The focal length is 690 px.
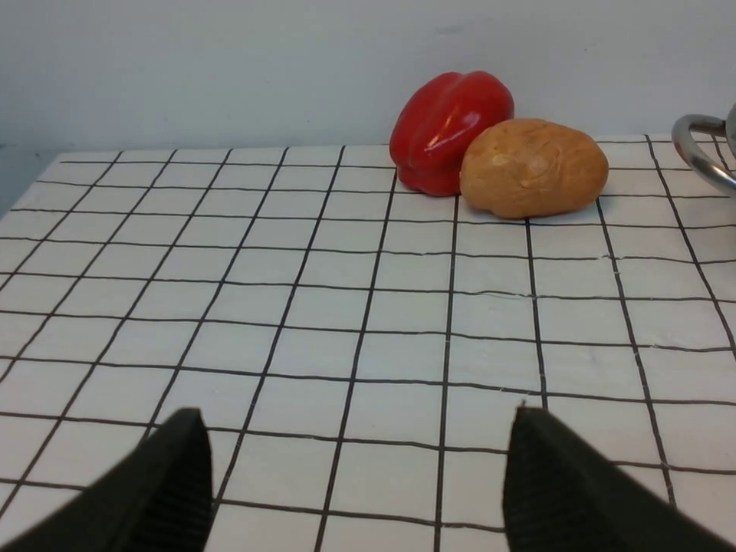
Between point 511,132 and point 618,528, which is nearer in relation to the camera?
point 618,528

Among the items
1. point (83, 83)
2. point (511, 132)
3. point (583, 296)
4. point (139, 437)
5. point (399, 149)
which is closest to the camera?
point (139, 437)

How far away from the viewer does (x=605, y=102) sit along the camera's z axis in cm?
53.6

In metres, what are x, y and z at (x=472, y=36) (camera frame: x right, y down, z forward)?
(0.076, -0.176, 0.514)

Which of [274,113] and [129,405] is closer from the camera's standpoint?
[129,405]

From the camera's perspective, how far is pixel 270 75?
545mm

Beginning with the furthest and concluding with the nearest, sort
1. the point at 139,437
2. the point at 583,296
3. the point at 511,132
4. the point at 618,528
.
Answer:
the point at 511,132, the point at 583,296, the point at 139,437, the point at 618,528

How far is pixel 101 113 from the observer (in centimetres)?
57.9

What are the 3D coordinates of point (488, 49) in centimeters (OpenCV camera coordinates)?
(8.9, -16.7, 51.9)

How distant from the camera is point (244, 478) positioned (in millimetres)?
303

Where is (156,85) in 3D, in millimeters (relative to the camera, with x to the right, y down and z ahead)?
(-171, -154, 558)

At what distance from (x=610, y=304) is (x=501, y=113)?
158 millimetres

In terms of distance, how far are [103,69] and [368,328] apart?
337 millimetres

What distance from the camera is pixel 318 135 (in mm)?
573

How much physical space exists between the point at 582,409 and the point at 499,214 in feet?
0.538

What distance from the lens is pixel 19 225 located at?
49.0 centimetres

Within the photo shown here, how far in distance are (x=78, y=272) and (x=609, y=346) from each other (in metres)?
0.320

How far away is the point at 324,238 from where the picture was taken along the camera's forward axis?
45.8 centimetres

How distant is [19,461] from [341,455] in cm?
14.9

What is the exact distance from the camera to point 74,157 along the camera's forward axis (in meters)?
0.579

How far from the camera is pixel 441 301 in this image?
39.7 centimetres

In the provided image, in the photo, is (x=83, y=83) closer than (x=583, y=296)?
No

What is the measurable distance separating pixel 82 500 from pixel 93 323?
13.21 inches
